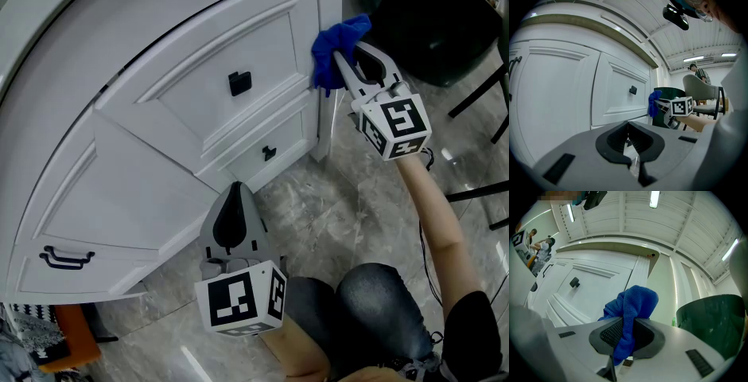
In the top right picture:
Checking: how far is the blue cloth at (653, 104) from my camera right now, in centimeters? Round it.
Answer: 30 centimeters
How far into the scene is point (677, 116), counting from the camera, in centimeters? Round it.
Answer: 20 centimeters
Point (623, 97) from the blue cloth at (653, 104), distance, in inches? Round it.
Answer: 7 inches
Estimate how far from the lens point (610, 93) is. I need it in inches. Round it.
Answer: 7 inches
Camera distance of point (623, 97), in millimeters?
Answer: 205 millimeters
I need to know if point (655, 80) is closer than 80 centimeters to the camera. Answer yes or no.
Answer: no
